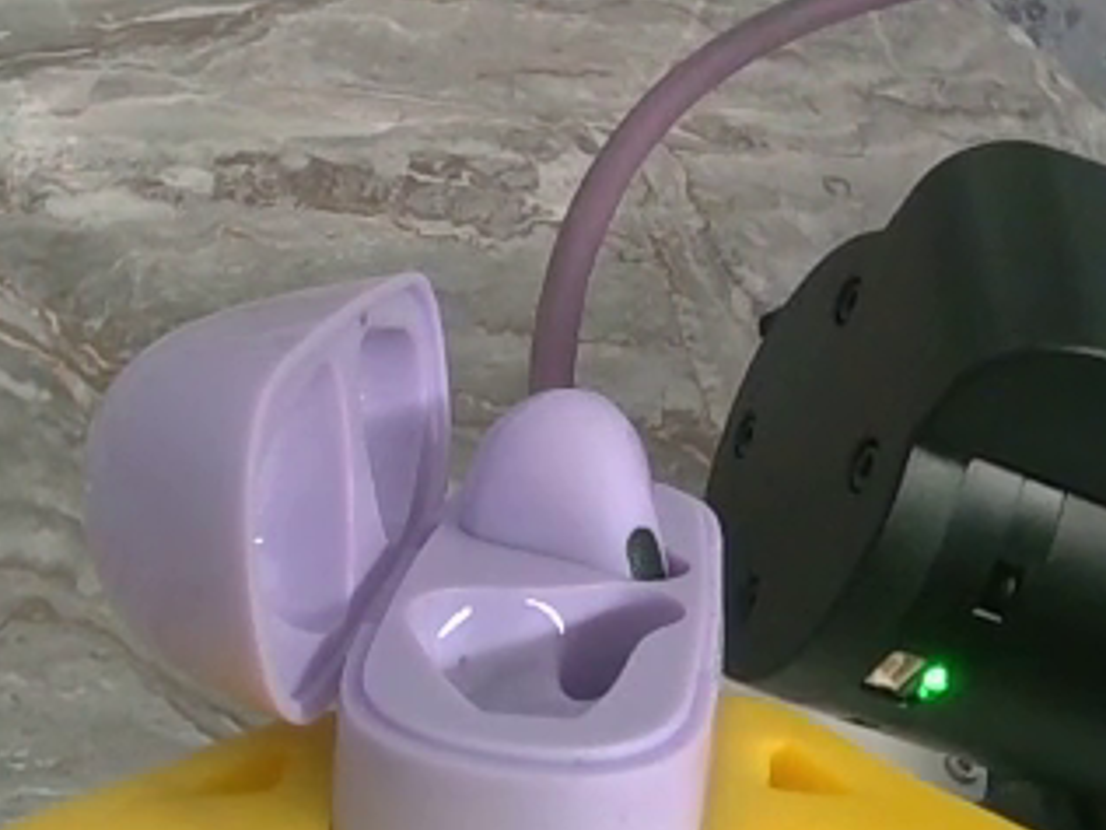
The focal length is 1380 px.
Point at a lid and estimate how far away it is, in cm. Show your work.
Position in the image: (267, 460)
Endpoints: (266, 302), (266, 709)
Size in pixels = 709 − 302 = 407 px
Physical size ≈ 2.4 cm
Depth = focal length × physical size / size in pixels = 1380 × 2.4 / 407 = 8.1 cm
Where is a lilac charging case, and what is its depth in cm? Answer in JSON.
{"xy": [509, 635], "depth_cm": 8.2}
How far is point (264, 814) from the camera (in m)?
0.073
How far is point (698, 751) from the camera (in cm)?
6.9
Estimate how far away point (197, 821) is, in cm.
7.2
